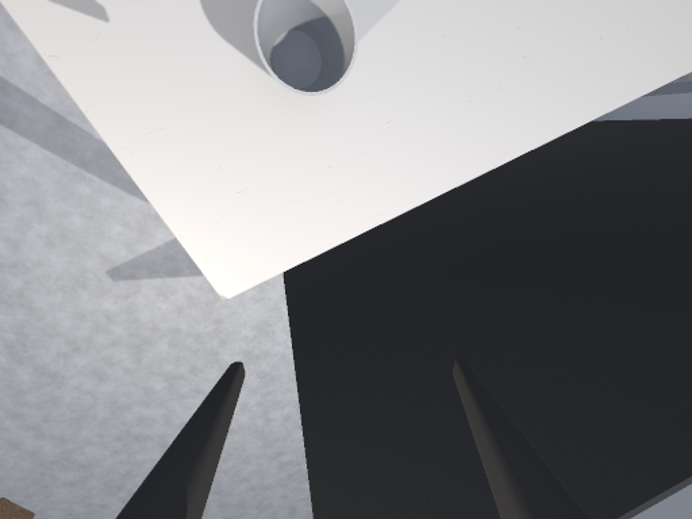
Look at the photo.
Input: Depth to the cup @ [306, 42], please. (in cm) No need to be exact. Number only.
Output: 34
Input: Along the viewing direction, how far away is the spot at [11, 357]? (in cm) No need to be exact. Number only.
Output: 106
Input: What's the camera's distance to the spot at [237, 280]? (in cm) No need to be exact. Number only.
Output: 44
Input: Say how far the spot at [69, 418] is from the cup @ [306, 42]. (in cm) No need to be exact. Number only.
Output: 162
